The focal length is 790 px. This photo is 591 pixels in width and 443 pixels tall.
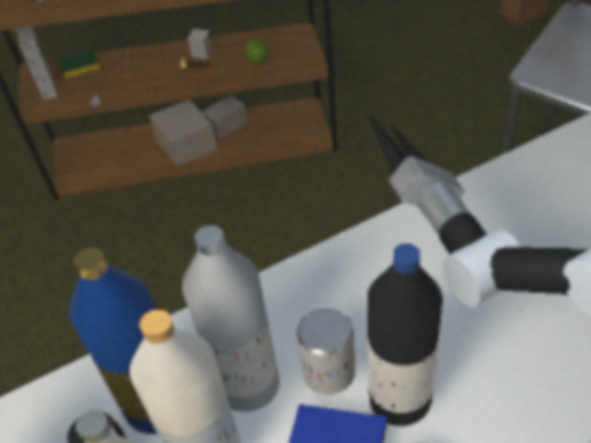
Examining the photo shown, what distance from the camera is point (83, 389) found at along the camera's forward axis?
3.677 feet

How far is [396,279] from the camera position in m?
0.848

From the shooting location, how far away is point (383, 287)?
2.838 feet

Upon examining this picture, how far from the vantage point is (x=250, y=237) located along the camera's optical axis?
231.7 centimetres

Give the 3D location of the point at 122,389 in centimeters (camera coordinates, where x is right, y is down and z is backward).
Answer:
(-20.7, 20.5, -98.0)

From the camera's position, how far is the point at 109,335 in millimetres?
893

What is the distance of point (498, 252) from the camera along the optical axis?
86.6cm

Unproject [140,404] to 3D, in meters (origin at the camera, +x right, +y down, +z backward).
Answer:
(-0.192, 0.230, -1.005)

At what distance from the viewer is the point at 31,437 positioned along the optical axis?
3.535ft

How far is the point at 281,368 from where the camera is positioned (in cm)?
111.5

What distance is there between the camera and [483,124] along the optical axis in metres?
2.574
